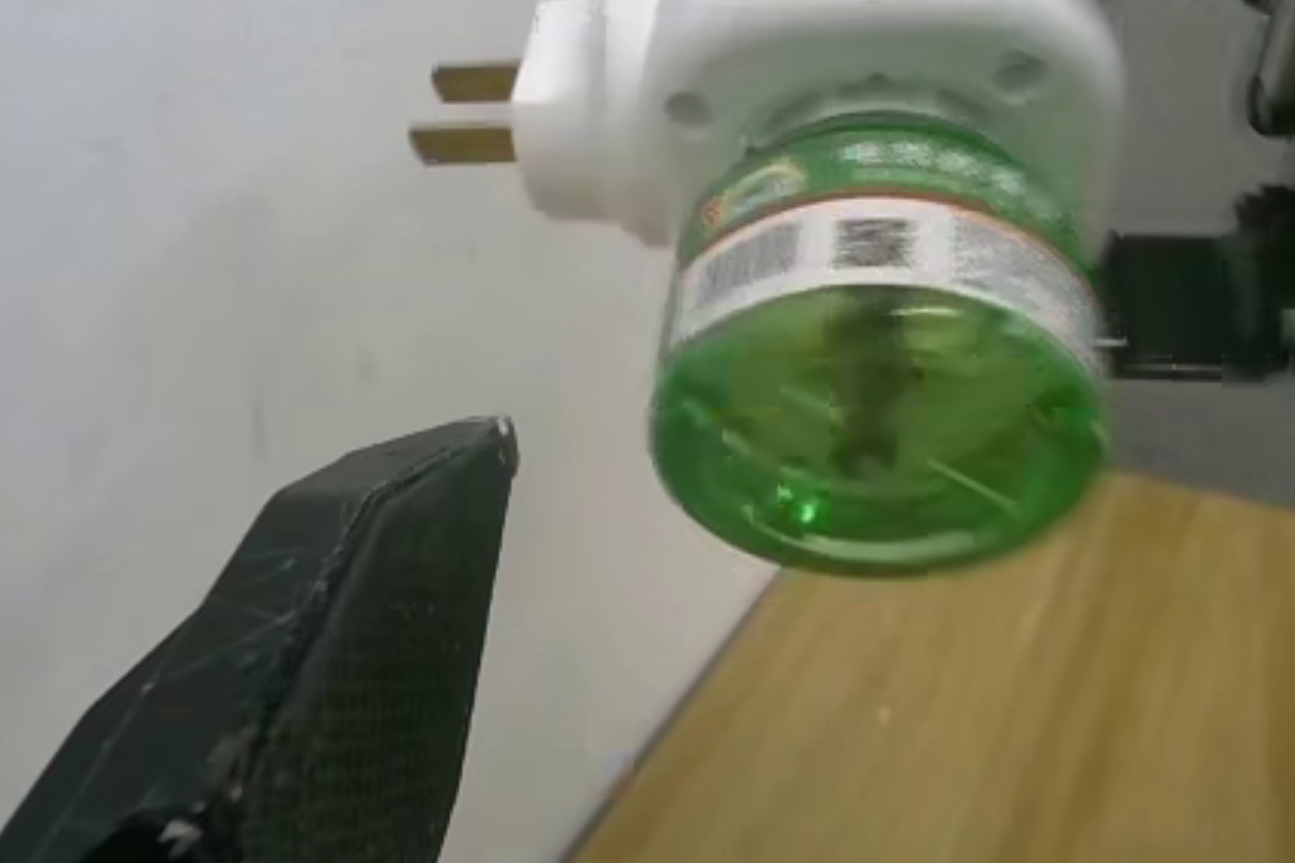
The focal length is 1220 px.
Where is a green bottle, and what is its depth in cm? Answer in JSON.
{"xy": [874, 426], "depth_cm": 10.3}
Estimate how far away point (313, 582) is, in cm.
6.8
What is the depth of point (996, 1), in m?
0.107
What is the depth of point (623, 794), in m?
0.430
